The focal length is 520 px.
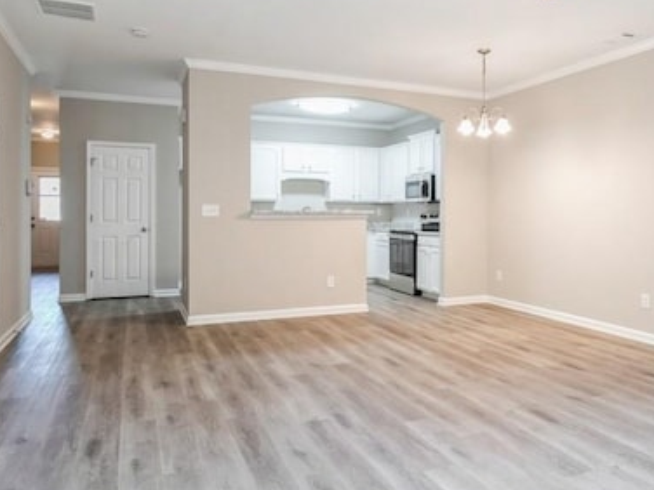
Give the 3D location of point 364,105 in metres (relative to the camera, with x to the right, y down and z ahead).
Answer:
(0.55, -2.01, 7.29)

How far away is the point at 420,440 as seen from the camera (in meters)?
2.68

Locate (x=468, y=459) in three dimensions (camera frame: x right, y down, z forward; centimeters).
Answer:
(67, 100, 245)

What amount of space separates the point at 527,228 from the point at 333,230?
222 cm

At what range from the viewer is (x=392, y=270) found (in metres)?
7.84

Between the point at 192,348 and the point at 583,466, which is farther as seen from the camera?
the point at 192,348

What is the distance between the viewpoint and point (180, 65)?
5.41 meters

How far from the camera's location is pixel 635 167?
4.48m

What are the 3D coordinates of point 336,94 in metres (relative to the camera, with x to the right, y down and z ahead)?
(0.12, -1.69, 5.74)

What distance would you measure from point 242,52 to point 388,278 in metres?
4.24

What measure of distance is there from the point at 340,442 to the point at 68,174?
5.77 meters

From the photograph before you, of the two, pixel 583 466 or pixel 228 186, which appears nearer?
pixel 583 466

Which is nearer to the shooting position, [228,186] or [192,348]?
[192,348]

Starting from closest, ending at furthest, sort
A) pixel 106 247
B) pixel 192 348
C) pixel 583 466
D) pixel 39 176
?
pixel 583 466, pixel 192 348, pixel 106 247, pixel 39 176

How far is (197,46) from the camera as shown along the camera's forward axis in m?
4.74

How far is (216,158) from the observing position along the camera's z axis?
5.38m

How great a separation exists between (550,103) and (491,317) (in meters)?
2.42

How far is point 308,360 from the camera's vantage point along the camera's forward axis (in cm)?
413

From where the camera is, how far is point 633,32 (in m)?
4.05

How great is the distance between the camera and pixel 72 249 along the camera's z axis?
7042 mm

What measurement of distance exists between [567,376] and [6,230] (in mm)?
4703

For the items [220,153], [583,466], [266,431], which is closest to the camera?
[583,466]

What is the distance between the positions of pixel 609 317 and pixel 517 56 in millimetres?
2649
